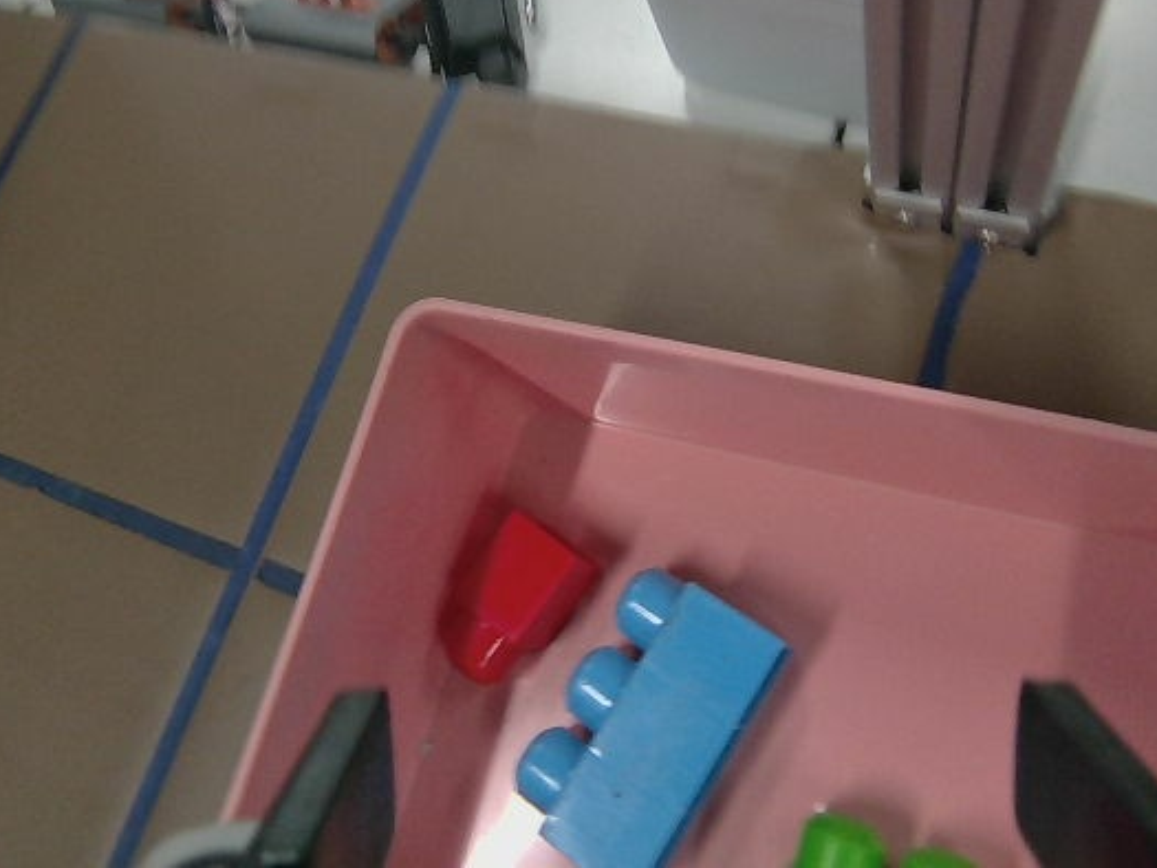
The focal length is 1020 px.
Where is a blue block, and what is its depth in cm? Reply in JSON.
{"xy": [668, 712], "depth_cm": 33.5}
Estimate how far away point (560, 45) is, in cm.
57.4
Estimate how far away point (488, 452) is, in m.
0.388
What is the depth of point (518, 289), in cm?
44.3
